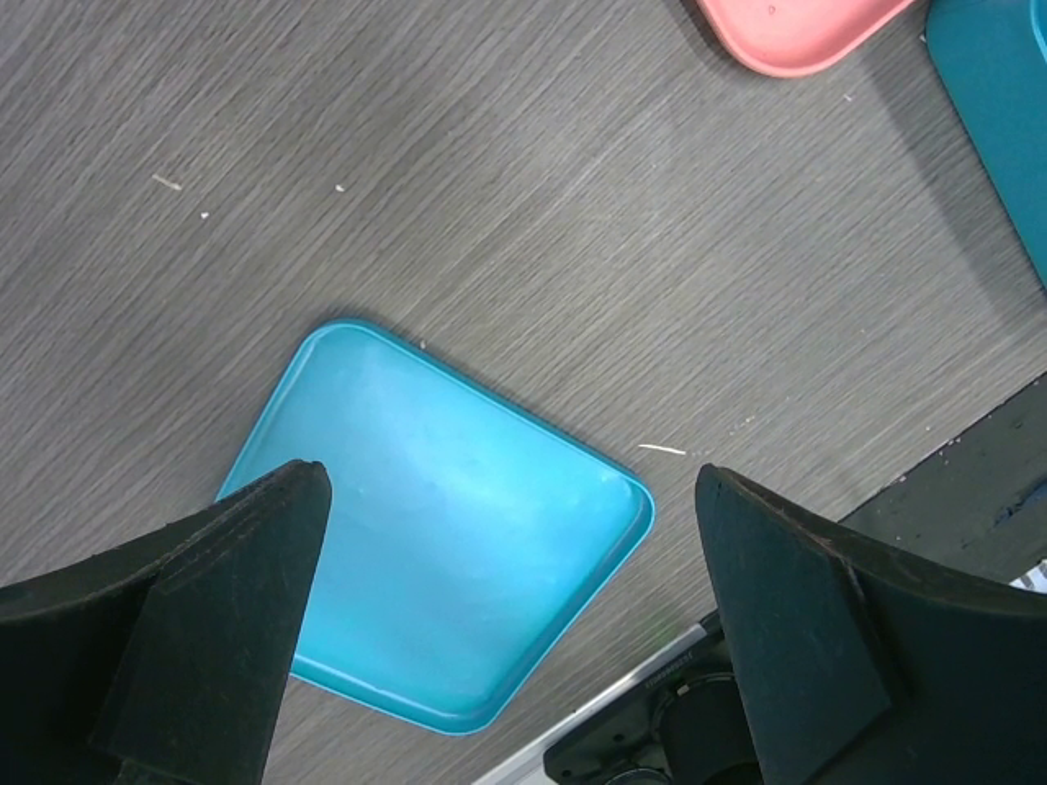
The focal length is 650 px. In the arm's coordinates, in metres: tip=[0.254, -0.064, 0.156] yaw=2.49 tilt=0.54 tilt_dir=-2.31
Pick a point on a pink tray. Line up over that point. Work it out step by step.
Pink tray: at (779, 36)
Spot straight below the gripper: (496, 329)
Gap right in the picture: about 0.110 m
Gap up in the picture: about 0.115 m
Picture right, in the arm's axes = (cos(yaw), sin(yaw)) = (cos(2.49), sin(2.49)) = (-0.795, 0.606)
Picture up, in the arm's axes = (-sin(yaw), cos(yaw)) = (-0.606, -0.795)
Move = gap right * picture right + gap up * picture up = 0.110 * (-0.795, 0.606) + 0.115 * (-0.606, -0.795) = (-0.157, -0.025) m
Target = tip + move = (0.254, -0.064) + (-0.157, -0.025) = (0.097, -0.089) m
Distance to move = sqrt((-0.157)^2 + (-0.025)^2) = 0.159 m
Lined up before the move (within 0.02 m)? 0.159 >= 0.02, so no
